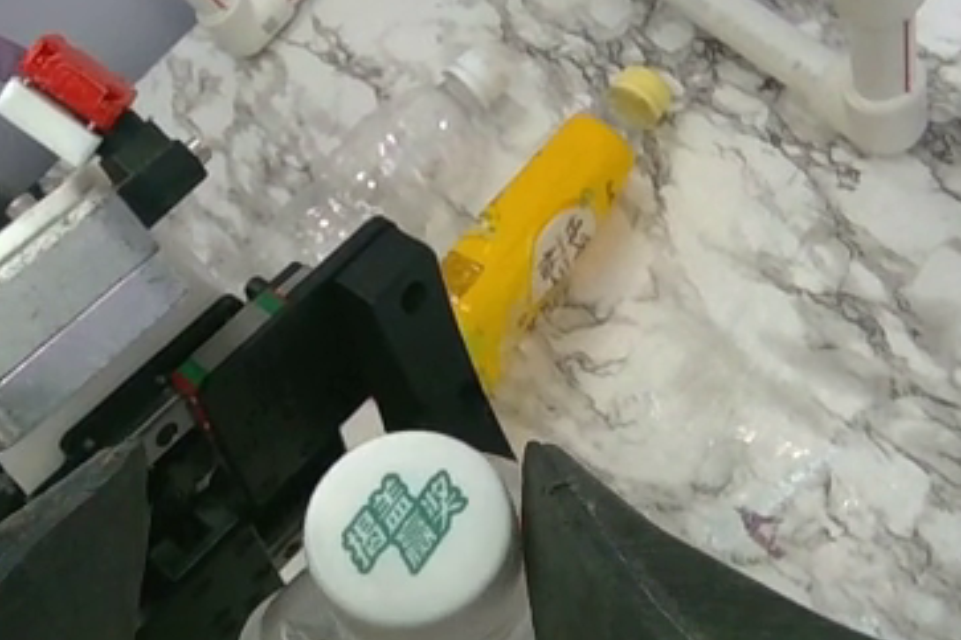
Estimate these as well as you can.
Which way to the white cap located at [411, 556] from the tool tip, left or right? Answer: Right
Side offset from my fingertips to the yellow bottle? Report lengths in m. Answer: Right: 0.070 metres
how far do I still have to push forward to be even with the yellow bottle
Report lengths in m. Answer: 0.253 metres
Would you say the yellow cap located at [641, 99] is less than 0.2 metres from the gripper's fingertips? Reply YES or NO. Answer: NO
